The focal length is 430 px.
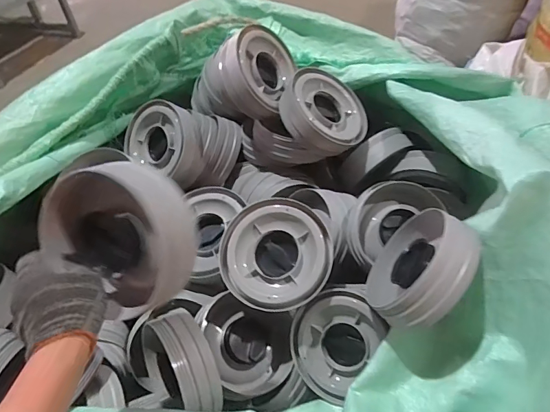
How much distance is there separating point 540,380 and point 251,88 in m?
0.558

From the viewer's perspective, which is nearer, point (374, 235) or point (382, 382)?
point (382, 382)

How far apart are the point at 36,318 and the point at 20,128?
0.526m

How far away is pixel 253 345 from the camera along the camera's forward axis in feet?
2.128

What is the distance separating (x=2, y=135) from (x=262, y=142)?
18.16 inches

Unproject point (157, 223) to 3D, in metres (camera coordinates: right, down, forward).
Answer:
(-0.107, 0.016, 0.402)

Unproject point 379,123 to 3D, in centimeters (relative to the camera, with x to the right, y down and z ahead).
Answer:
(22.9, -18.1, 91.2)

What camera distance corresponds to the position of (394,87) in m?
0.775

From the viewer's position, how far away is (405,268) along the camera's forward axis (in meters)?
0.546

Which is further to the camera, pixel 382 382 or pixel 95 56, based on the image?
pixel 95 56

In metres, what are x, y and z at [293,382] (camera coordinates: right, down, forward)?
(0.029, 0.264, 0.637)

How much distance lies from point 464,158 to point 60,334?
0.525m

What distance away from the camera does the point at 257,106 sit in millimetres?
714

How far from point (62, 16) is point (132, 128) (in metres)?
1.922

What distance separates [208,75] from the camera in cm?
87.6

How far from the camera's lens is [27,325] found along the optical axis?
41.1 centimetres

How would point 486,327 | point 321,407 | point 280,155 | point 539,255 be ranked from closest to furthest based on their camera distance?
1. point 539,255
2. point 486,327
3. point 321,407
4. point 280,155

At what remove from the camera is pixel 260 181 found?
2.605 feet

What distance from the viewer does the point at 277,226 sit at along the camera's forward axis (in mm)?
623

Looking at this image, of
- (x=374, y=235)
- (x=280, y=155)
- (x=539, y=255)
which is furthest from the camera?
(x=280, y=155)

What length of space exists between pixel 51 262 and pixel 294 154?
1.327ft

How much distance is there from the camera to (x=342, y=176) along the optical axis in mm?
813

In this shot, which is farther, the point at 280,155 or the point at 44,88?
the point at 44,88
